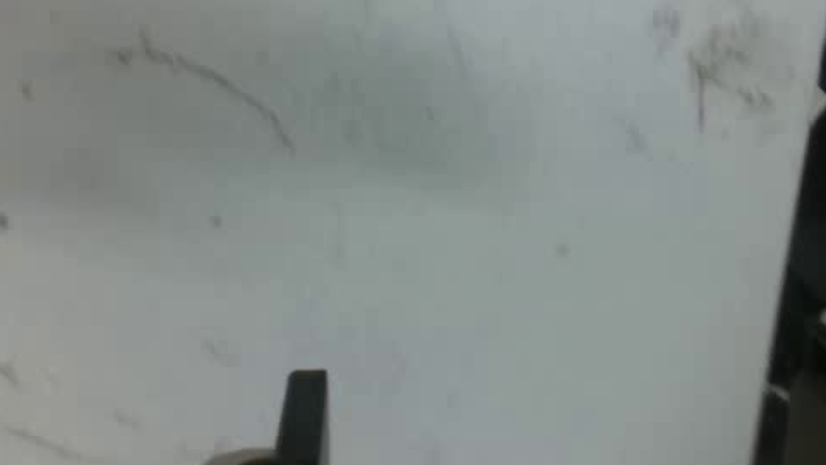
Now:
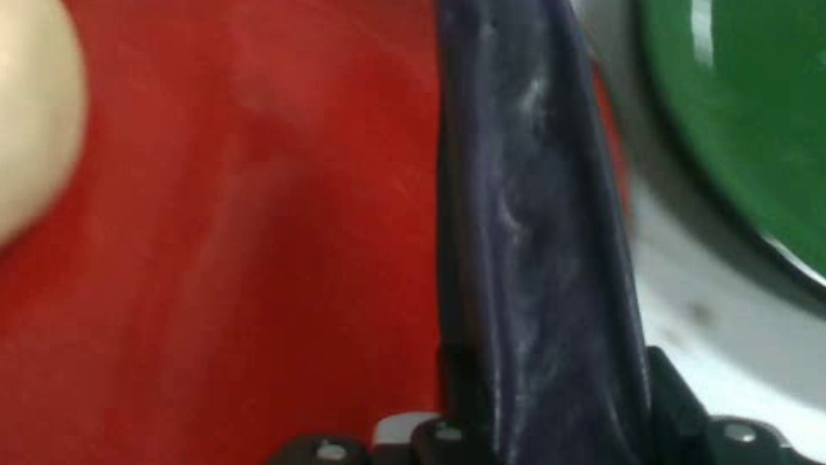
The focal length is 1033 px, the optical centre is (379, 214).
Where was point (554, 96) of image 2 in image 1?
out of view
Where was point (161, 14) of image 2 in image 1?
out of view
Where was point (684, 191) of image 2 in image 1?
out of view
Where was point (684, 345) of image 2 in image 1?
out of view
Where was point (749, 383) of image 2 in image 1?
out of view
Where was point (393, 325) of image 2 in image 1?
out of view
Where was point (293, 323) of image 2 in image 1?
out of view
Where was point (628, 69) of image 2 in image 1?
out of view
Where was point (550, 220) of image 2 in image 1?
out of view
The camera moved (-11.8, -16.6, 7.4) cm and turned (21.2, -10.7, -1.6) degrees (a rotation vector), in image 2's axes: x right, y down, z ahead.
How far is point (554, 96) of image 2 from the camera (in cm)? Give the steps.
In image 1: out of view, so can't triangulate
Depth ≈ 17.6 cm
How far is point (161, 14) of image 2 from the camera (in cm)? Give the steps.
In image 1: out of view, so can't triangulate
Depth ≈ 32.8 cm
